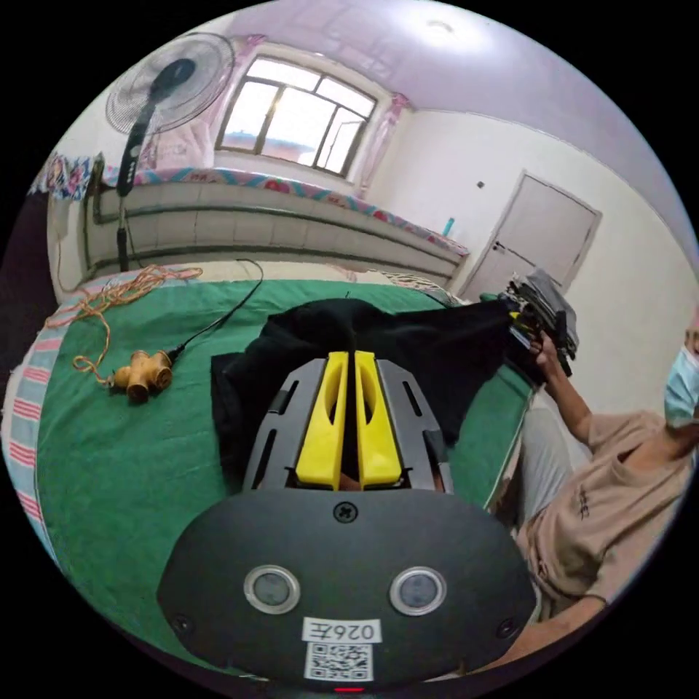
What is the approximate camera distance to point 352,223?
1.28 meters

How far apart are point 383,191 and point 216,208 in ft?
10.37

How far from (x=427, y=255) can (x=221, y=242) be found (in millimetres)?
1905

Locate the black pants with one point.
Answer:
(408, 342)

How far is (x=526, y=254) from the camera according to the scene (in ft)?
5.66

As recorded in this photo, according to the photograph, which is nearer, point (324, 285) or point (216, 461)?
point (216, 461)

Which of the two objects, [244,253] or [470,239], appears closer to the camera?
[244,253]

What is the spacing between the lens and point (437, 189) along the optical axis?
7.411 ft

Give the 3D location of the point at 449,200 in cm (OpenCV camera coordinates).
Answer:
(136.3, -217.4, 220.3)

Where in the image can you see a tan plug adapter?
(140,372)

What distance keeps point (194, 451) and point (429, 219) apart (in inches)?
134.16

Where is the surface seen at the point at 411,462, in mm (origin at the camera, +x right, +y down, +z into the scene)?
(21, 37, 65)

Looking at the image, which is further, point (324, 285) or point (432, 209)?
point (432, 209)

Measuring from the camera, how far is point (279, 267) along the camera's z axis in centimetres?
72.1

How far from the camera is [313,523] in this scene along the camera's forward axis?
0.142 feet

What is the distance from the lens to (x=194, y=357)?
0.32m

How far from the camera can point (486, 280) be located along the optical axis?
2181mm

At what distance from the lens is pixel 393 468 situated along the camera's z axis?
64 millimetres

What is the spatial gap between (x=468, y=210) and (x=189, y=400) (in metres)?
3.26

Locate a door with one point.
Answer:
(542, 232)

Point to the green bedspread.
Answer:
(110,451)

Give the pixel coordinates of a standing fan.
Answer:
(156, 87)

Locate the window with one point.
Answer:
(294,116)
